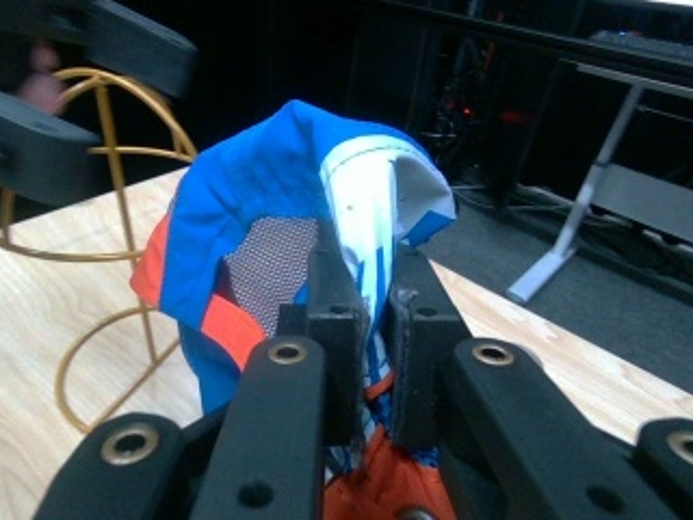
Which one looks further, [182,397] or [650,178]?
[650,178]

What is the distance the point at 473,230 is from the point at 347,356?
6.157ft

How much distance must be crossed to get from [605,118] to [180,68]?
175.1cm

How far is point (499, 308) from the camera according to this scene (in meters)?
0.550

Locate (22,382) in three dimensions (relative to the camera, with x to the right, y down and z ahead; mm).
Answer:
(-275, 104, 379)

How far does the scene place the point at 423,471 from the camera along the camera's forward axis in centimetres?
8.6

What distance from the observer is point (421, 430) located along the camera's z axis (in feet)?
0.278

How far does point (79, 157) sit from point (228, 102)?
1.548m

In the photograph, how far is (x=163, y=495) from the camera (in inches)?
1.95

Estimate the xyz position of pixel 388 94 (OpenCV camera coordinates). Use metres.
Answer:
(0.130, -0.521, 1.490)

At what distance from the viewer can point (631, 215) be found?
159.9 centimetres

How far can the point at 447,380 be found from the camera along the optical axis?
0.075m

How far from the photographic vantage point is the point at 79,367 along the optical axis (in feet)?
1.314

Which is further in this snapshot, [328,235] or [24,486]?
[24,486]

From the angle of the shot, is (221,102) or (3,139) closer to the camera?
(3,139)

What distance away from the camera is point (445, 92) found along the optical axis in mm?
1961

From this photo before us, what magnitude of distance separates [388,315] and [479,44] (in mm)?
2091

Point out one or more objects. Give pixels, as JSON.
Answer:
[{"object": "wire stand", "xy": [120, 180]}]
